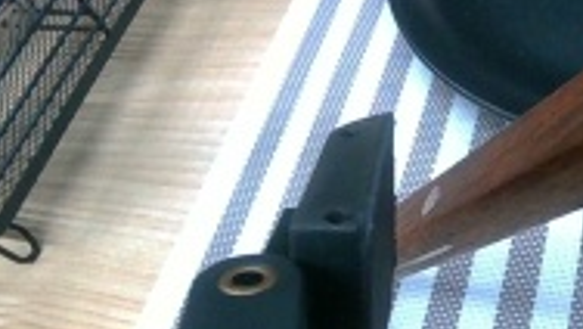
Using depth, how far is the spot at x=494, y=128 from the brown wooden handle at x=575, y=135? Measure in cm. Approximately 17.1cm
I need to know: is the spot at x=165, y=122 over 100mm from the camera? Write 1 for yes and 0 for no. 1
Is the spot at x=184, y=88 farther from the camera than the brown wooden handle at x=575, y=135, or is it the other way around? The spot at x=184, y=88
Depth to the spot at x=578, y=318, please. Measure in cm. Approximately 19.5cm
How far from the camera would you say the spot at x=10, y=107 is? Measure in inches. Approximately 13.8in
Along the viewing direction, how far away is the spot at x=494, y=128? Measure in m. Approximately 0.244m
